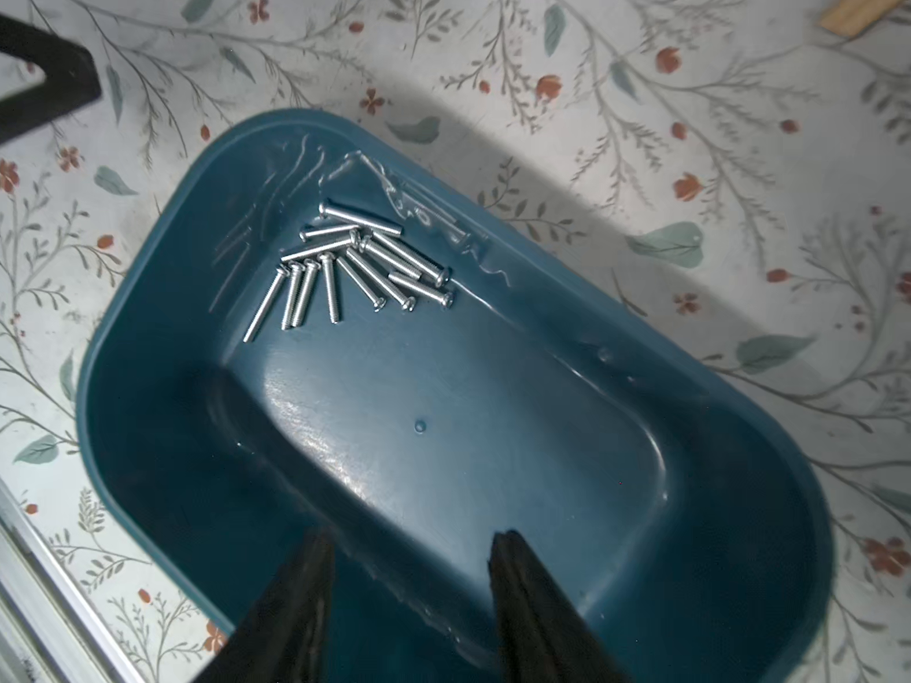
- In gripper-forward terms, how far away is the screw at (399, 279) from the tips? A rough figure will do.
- 0.12 m
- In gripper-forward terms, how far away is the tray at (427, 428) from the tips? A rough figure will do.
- 0.09 m
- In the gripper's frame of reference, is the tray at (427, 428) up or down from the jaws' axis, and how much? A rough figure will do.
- 0.04 m down
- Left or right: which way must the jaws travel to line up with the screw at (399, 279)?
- left
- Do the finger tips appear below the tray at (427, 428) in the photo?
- yes
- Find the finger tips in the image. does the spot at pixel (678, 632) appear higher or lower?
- lower
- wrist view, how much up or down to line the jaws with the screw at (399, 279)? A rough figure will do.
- 0.02 m up
